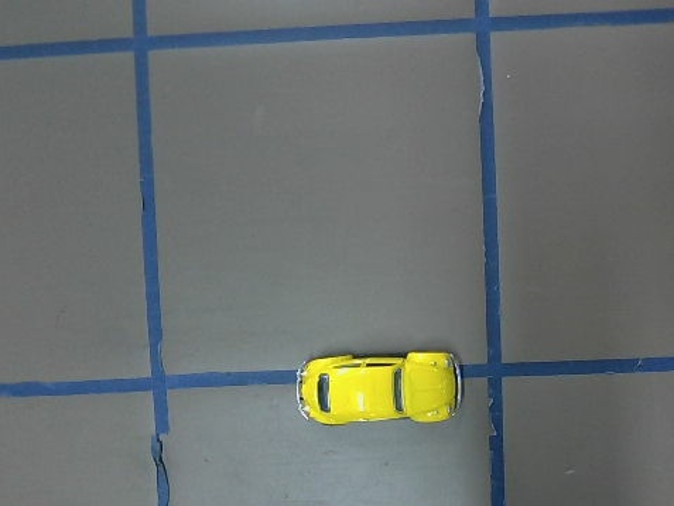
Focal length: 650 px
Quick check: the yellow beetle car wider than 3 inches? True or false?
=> False.
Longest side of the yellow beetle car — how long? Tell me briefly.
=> I'd guess 4 inches.
